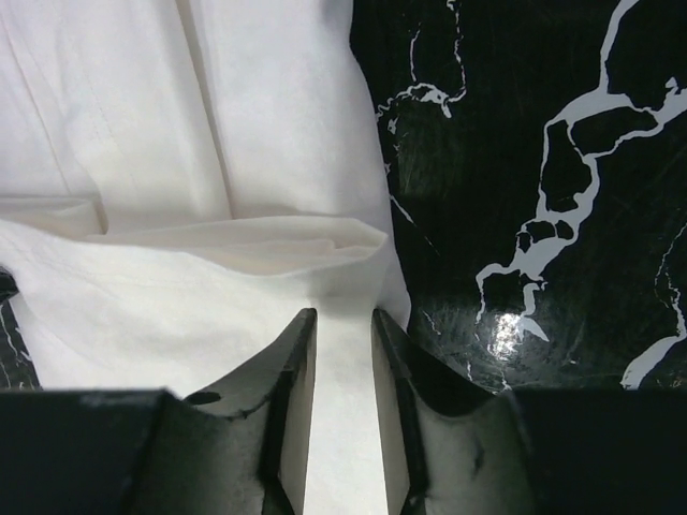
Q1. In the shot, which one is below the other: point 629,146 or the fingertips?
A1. In the shot, the fingertips are below point 629,146.

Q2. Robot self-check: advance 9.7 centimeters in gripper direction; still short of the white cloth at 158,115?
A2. No.

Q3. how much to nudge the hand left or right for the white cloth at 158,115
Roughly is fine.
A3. 7 centimeters to the left, more or less.

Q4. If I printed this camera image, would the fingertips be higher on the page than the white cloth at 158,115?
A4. No.

